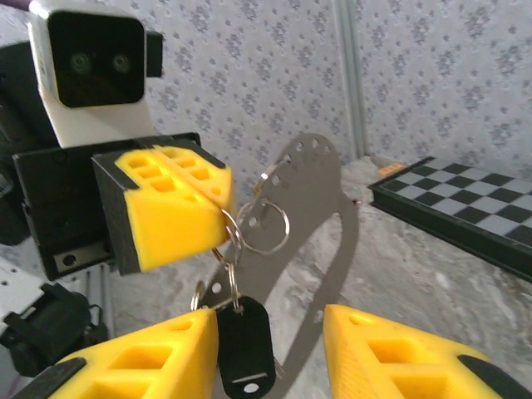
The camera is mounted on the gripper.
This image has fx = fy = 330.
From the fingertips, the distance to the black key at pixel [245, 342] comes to 1.3 cm.
